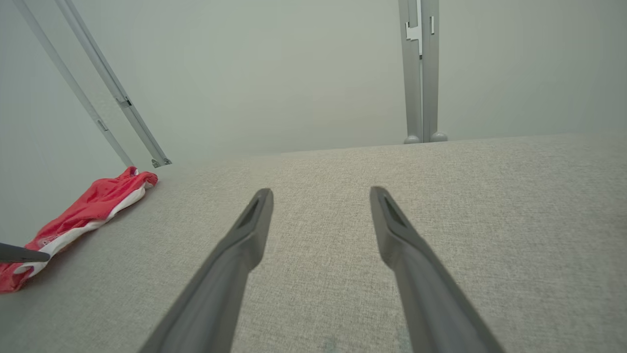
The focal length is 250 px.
Which of these two is further from the camera: the pale wall seen at (267,71), the point at (440,298)? Measured from the camera, the farther of the pale wall seen at (267,71) and the point at (440,298) is the pale wall seen at (267,71).
Is it the point at (50,203) or the point at (306,299) that's closer to the camera? Out of the point at (50,203) and the point at (306,299), closest to the camera is the point at (306,299).
Depth check: is the point at (145,245) in front of the point at (161,154) from the camera's point of view? yes
What distance separates the point at (446,119) from the camera? I need it in cm. Relative to the camera, the point at (446,119) sits at a depth of 60.3 cm.
Checking: how far is the point at (359,313) from my camera right now? I need it in cm. Along the camera's viewing axis, the point at (359,313) is 17.1 cm out.
